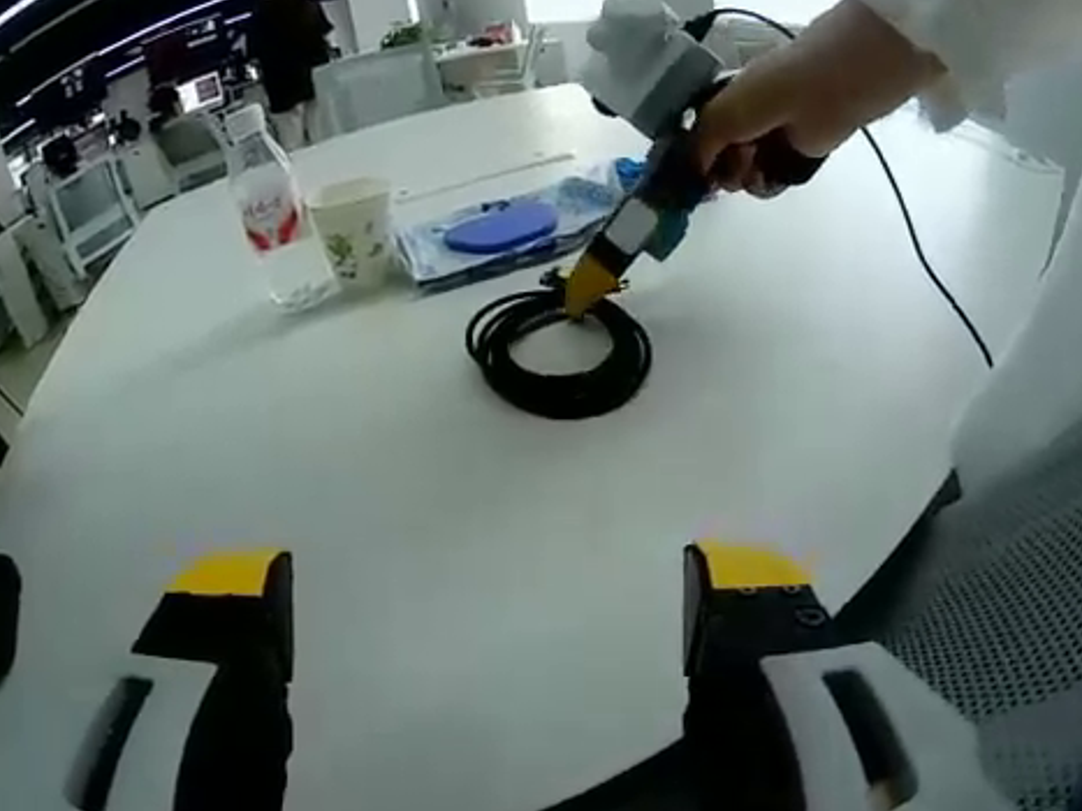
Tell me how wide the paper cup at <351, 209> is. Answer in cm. 5.9 centimeters
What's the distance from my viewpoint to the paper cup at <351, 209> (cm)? 36.0 centimeters
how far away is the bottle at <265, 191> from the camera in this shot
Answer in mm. 336 millimeters
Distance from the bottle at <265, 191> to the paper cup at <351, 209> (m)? 0.070 meters
